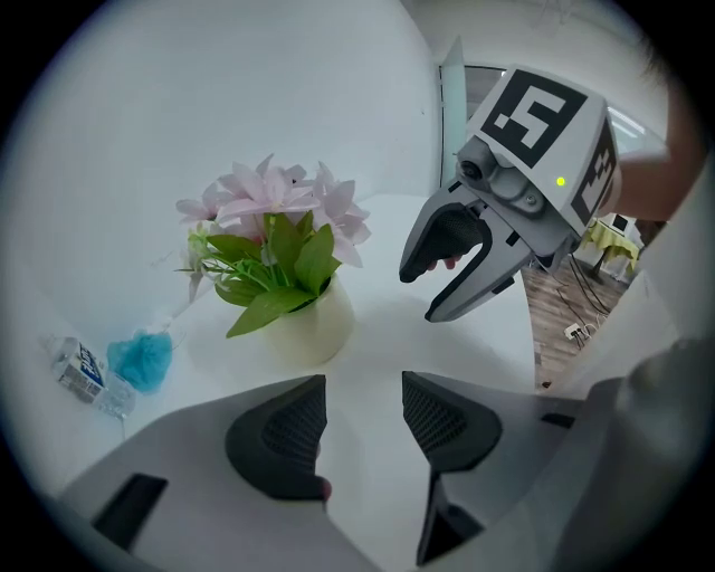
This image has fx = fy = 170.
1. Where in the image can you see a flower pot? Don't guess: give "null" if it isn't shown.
x=304, y=325
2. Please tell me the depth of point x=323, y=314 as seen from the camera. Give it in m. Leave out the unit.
0.159
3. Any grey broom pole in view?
No.
